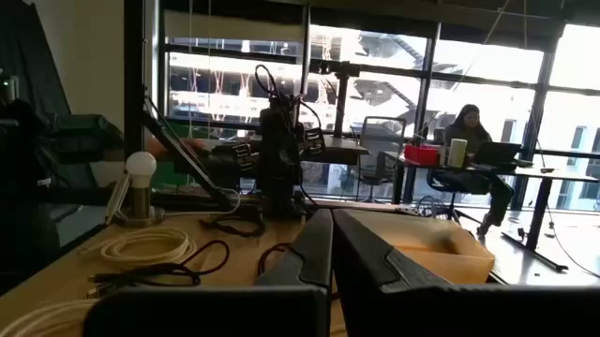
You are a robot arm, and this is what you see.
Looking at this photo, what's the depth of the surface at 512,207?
The surface at 512,207 sits about 3552 mm away.
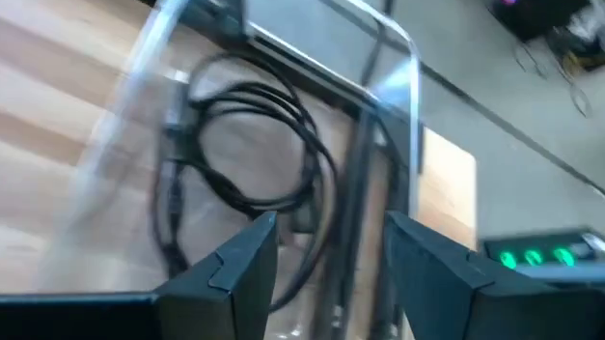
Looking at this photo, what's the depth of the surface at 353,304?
The surface at 353,304 sits about 251 mm away.
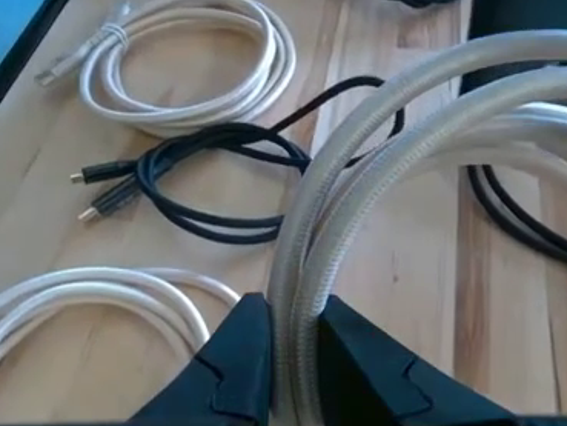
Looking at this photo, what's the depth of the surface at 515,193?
The surface at 515,193 sits about 291 mm away.
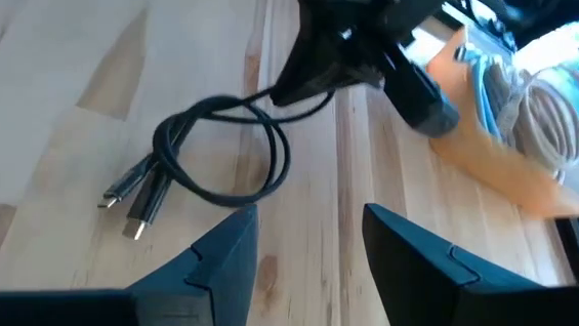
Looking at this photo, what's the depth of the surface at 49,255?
The surface at 49,255 sits about 177 mm away.
